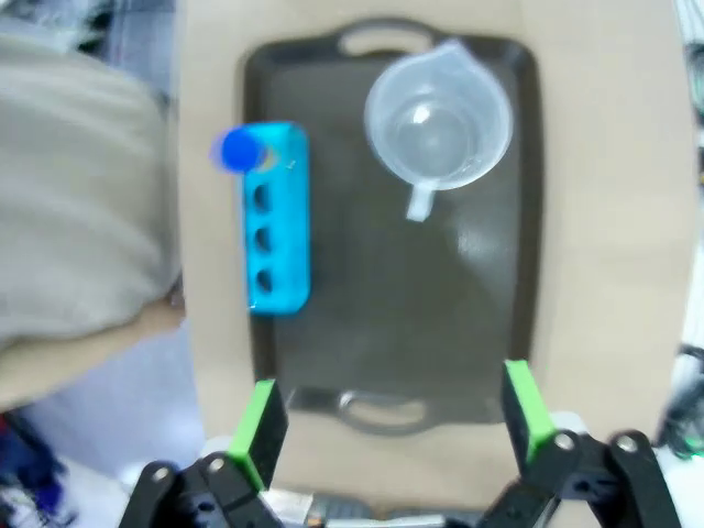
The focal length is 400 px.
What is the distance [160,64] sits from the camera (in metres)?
1.294

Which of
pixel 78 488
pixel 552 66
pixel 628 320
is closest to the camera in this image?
pixel 552 66

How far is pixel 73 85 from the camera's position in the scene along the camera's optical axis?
31.4 centimetres

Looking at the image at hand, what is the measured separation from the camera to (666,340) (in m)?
0.364

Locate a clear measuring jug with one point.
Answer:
[437, 127]

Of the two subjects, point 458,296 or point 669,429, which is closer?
point 458,296

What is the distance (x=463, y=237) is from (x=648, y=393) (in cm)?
31.2

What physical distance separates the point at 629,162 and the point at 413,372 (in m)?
0.324

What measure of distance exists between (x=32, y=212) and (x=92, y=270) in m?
0.111

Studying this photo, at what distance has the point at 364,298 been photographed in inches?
15.93

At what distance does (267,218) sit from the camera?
0.342 m

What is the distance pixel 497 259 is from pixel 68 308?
0.467 m

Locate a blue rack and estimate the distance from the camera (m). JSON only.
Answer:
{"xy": [275, 221], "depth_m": 0.343}

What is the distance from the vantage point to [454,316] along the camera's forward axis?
1.292 ft

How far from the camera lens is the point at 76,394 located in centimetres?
171.7

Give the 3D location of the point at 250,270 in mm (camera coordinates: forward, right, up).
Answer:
(354, -95, 0)

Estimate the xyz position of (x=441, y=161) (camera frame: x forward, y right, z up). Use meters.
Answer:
(0.365, 0.083, 0.104)

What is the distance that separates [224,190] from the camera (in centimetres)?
40.8

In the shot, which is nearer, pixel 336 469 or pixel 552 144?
pixel 552 144
